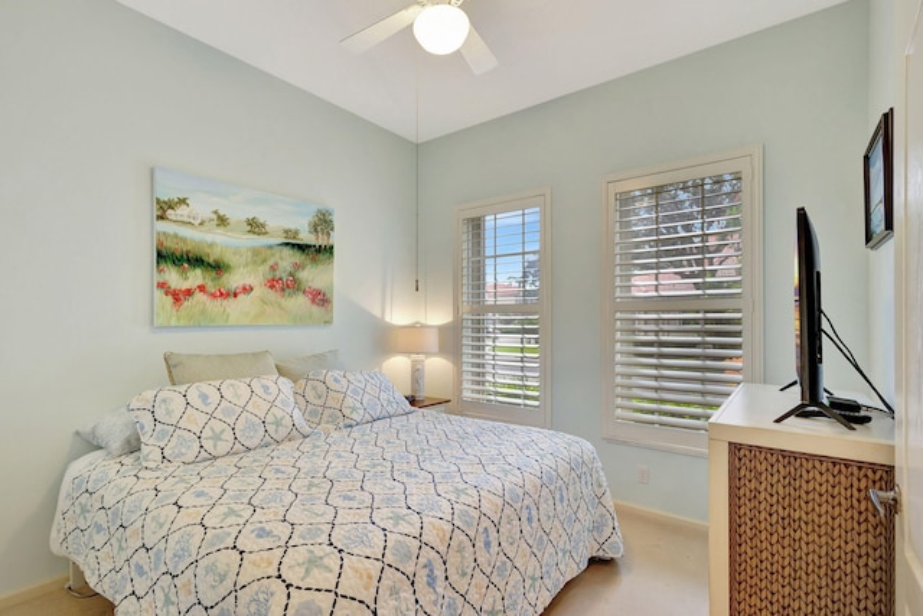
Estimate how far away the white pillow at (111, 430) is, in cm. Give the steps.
Edge pixels: (76, 434), (128, 407)
Real size: about 26.7 cm
Size in the image = sqrt((128 - 76)^2 + (434 - 407)^2) = 59 px
Focal length: about 460 px
Distance = focal length * real size / size in the image = 460 * 26.7 / 59 = 208.2 cm
